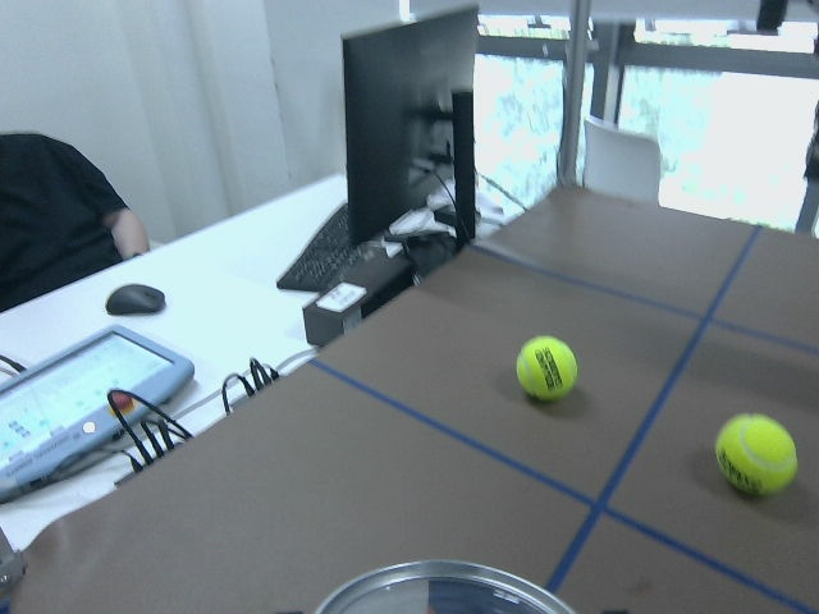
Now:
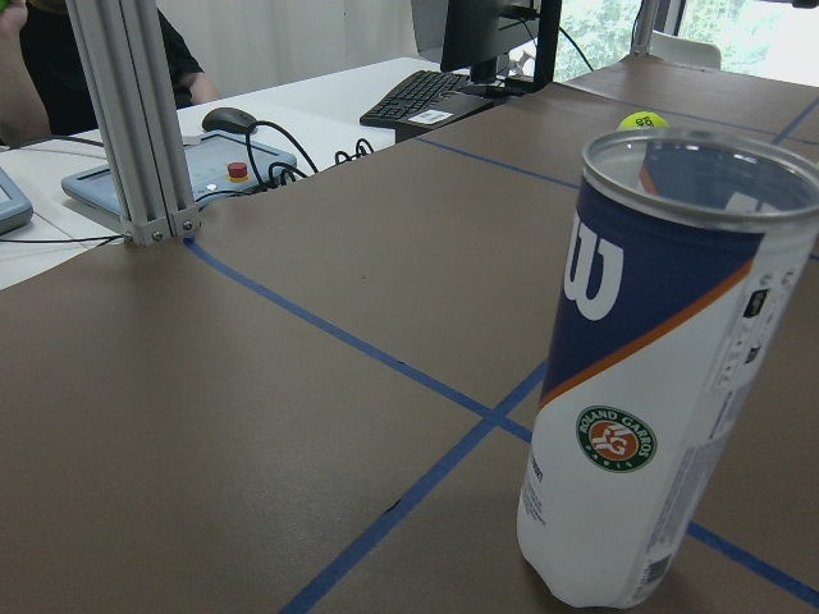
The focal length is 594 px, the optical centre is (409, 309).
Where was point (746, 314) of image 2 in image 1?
out of view
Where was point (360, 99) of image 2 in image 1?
[282, 247]
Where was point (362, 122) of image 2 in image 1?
[280, 287]
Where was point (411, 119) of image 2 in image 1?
[320, 303]
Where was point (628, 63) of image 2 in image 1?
[555, 200]
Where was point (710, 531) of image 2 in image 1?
out of view
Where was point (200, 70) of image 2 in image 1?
[124, 207]
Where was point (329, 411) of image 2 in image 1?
out of view
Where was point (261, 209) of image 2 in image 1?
[109, 523]
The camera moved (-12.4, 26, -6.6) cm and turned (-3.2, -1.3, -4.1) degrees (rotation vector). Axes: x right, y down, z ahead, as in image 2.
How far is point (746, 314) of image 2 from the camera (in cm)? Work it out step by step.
In image 1: out of view, so can't triangulate
Estimated depth: about 18.0 cm
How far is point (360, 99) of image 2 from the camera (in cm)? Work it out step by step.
In image 1: (282, 247)
Lens distortion: small
With the camera's turn undone = (282, 247) rotated by (3.2, 1.3, 4.1) degrees = (301, 205)
Disparity in y = 205 - 99 = 106 px
Pixels from centre = 205 - 309 = -104 px
Depth = (focal length * move down - pixels from centre * move ahead) / disparity = (594 * 26 - (-104) * (-6.6)) / 106 = (15444 - 686.4) / 106 = 14757.6 / 106 = 139.2 cm
